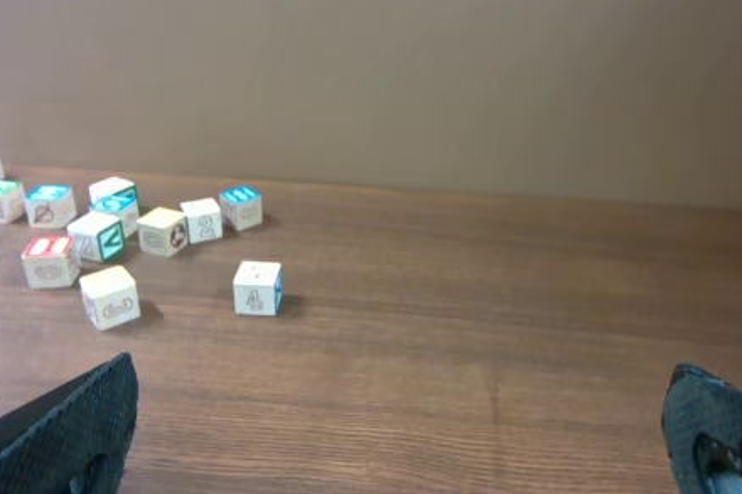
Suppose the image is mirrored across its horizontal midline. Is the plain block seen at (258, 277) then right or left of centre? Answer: Left.
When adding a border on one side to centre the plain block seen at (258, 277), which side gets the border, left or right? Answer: Left.
